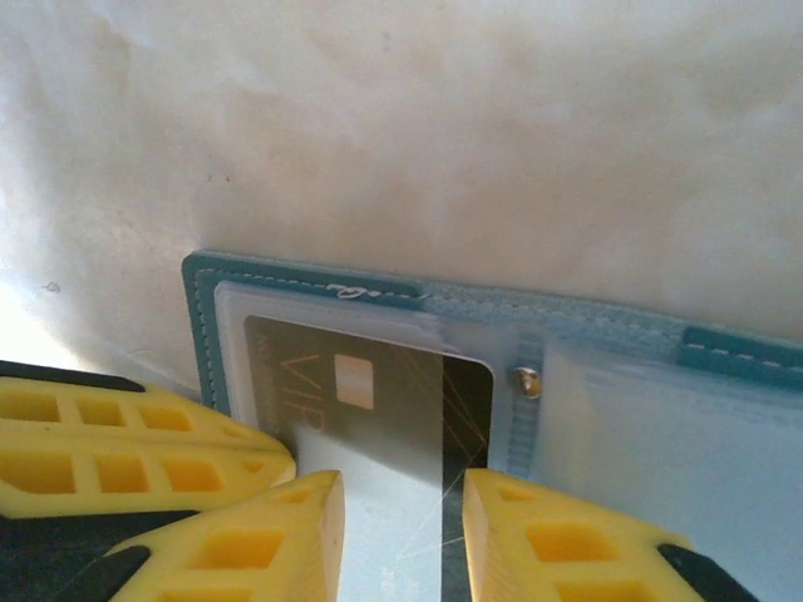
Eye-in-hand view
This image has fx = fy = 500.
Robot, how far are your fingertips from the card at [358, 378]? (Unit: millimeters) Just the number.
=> 24
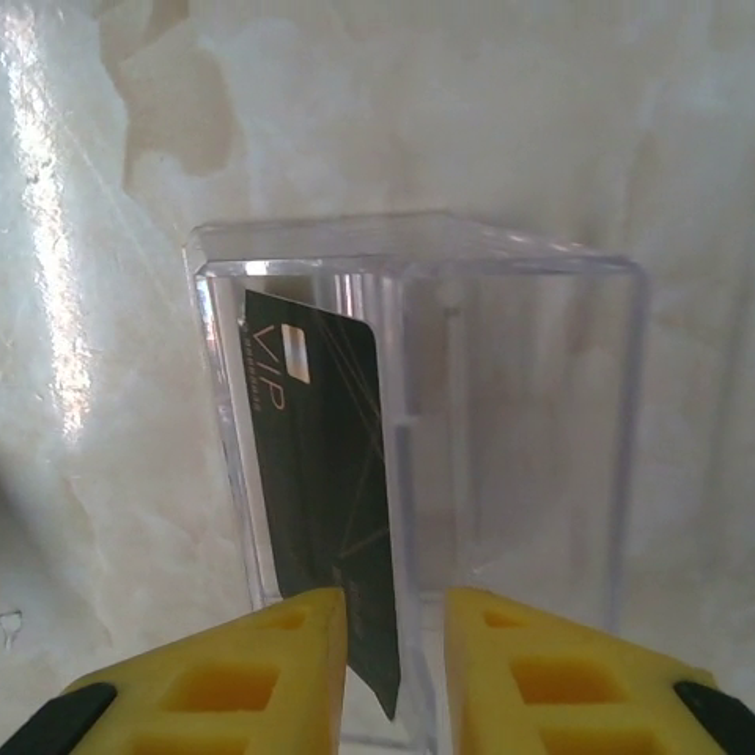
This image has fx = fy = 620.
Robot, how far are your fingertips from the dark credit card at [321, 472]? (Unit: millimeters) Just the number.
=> 39
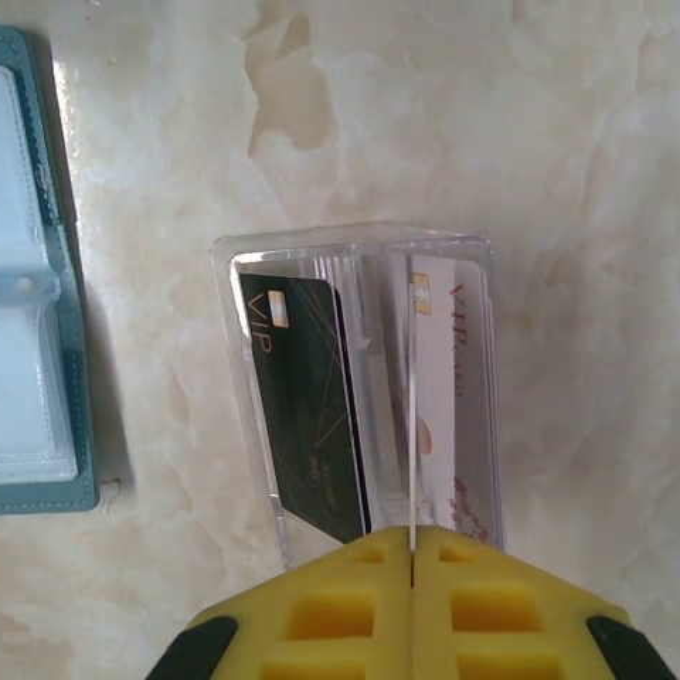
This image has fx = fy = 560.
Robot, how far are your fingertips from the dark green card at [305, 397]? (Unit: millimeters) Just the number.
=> 81
